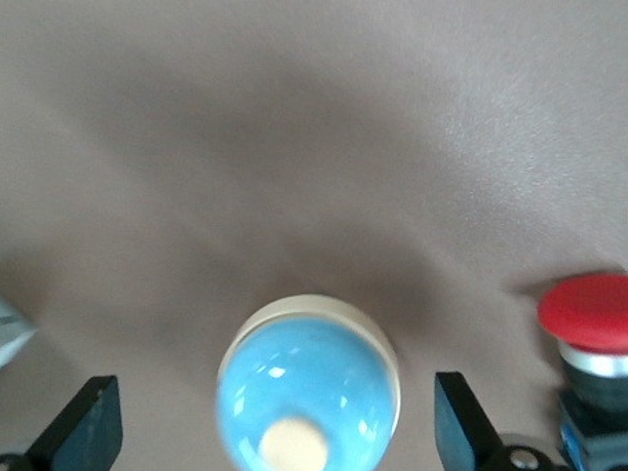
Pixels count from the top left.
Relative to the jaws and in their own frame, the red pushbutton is 3.6 inches to the right, 1.0 inches up and 0.5 inches back.
